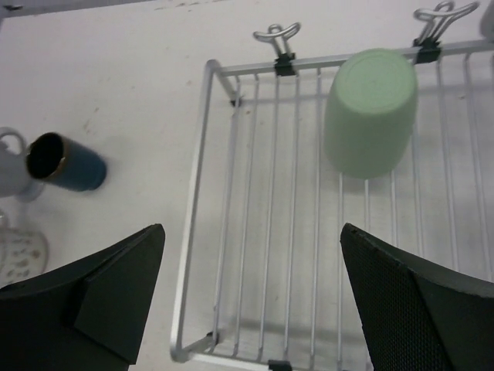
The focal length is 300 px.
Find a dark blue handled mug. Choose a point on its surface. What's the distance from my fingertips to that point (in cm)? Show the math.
Where the fingertips would meet: at (250, 226), depth: about 14.9 cm
Dark blue handled mug: at (49, 152), depth: about 39.6 cm
Ahead = object depth - fingertip depth = 39.6 - 14.9 = 24.7 cm
Right of the fingertips: about -26.8 cm
Down from the fingertips: about -6.8 cm
Distance = sqrt(ahead^2 + right^2 + down^2) = sqrt(24.7^2 + (-26.8)^2 + (-6.8)^2) = 37.1 cm
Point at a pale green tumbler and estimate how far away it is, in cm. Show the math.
Location: (371, 108)
Edge pixels: (326, 107), (414, 119)
Span in the image = sqrt((414 - 326)^2 + (119 - 107)^2) = 89 px
Real span: about 6.3 cm
Distance from the camera = focal length * real span / span in the image = 300 * 6.3 / 89 = 21.2 cm
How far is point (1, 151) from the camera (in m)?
0.407
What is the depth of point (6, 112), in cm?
54.0
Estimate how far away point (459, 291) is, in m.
0.066
